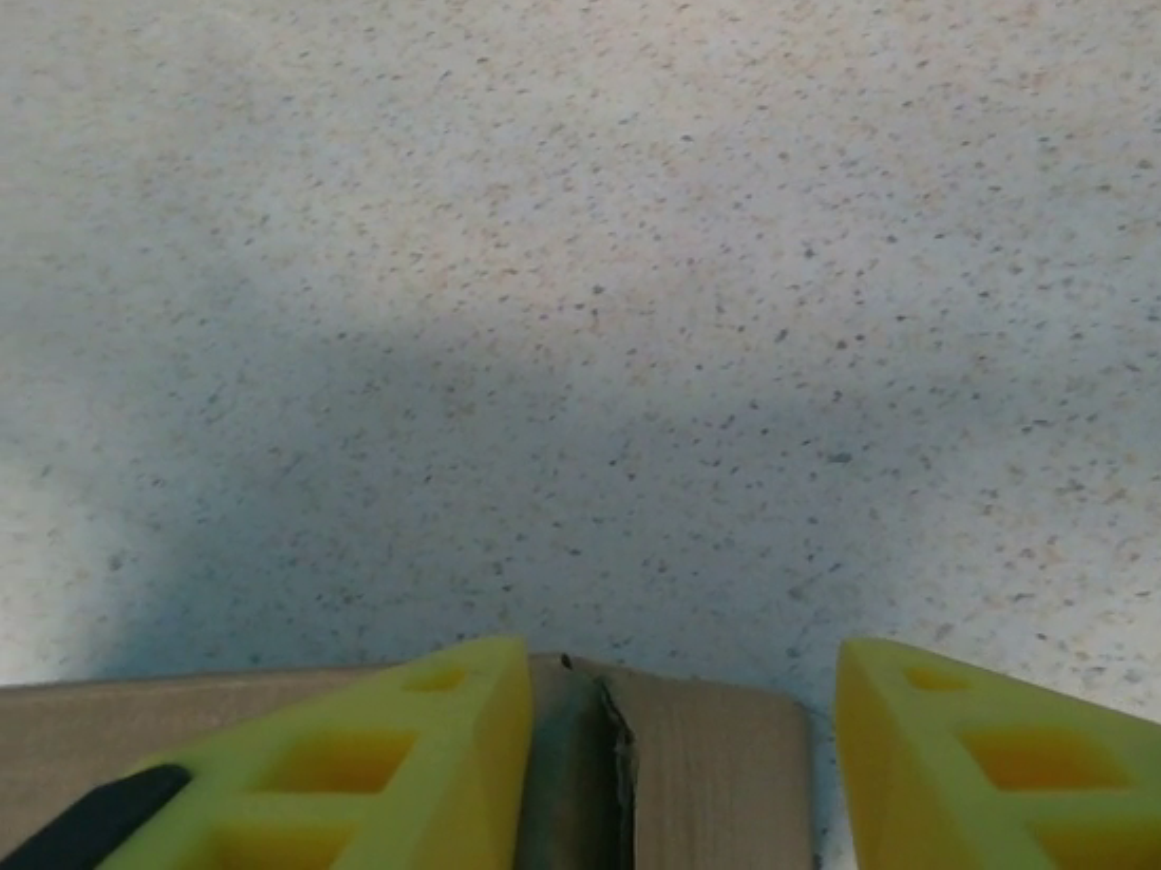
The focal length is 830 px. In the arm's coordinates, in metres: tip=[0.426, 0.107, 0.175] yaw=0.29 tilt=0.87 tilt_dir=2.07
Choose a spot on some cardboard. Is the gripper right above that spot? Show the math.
Cardboard: pixel (655, 773)
Going straight down, the gripper lands at: (815, 695)
Offset right in the picture ~ -0.006 m
Offset up in the picture ~ -0.011 m
Picture right, in the arm's axes = (cos(yaw), sin(yaw)) = (cos(0.29), sin(0.29)) = (0.958, 0.286)
Picture up, in the arm's axes = (-sin(yaw), cos(yaw)) = (-0.286, 0.958)
Move = offset right * picture right + offset up * picture up = -0.006 * (0.958, 0.286) + (-0.011) * (-0.286, 0.958) = (-0.003, -0.012) m
New position = tip + move = (0.426, 0.107) + (-0.003, -0.012) = (0.423, 0.095) m
Length of the move = sqrt((-0.003)**2 + (-0.012)**2) = 0.012 m
Lined up (within 0.02 m)? 0.012 < 0.02, so yes
